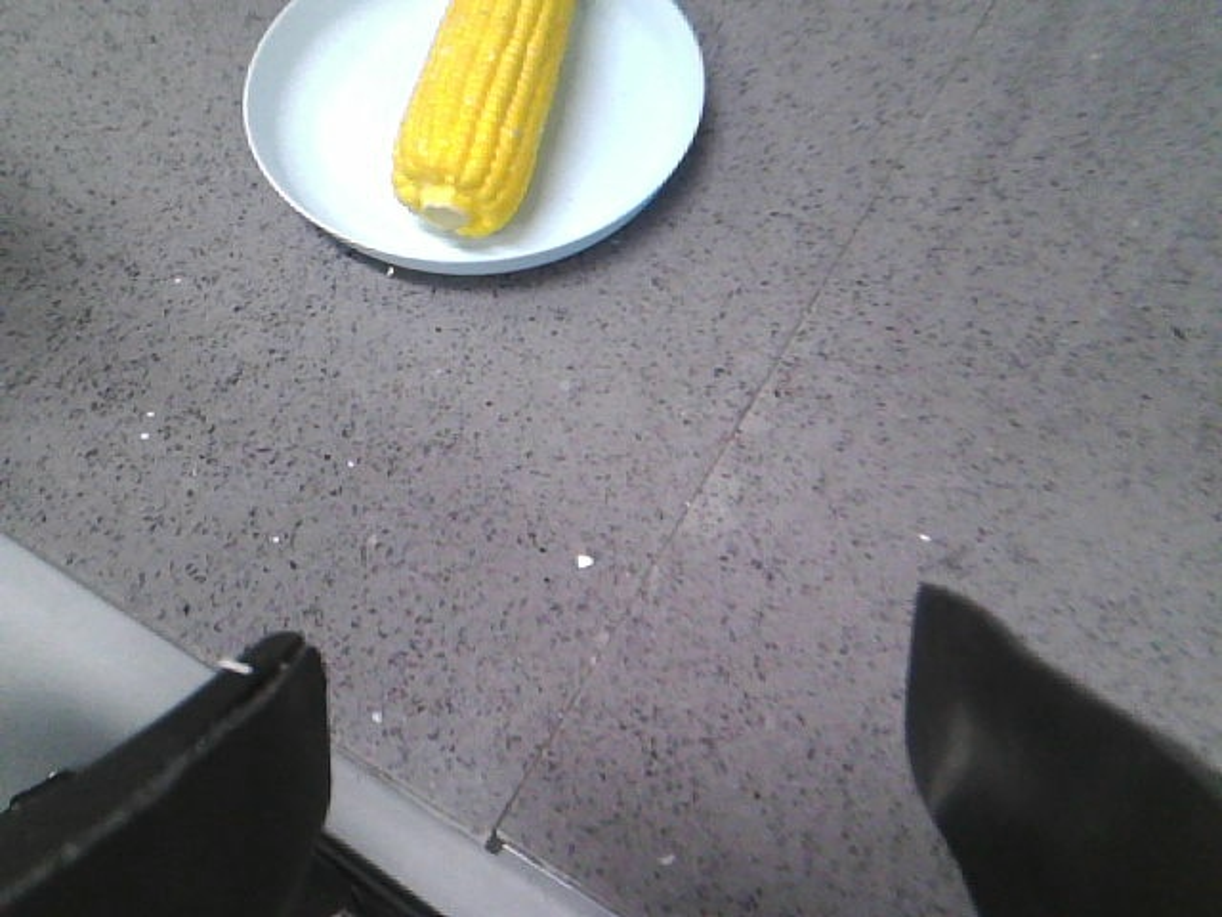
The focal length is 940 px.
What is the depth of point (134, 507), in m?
0.317
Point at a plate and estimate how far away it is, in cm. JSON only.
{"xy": [333, 71], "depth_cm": 40.7}
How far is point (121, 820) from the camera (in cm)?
7.5
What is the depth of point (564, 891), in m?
0.265
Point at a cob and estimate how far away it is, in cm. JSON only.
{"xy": [472, 125], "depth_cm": 33.6}
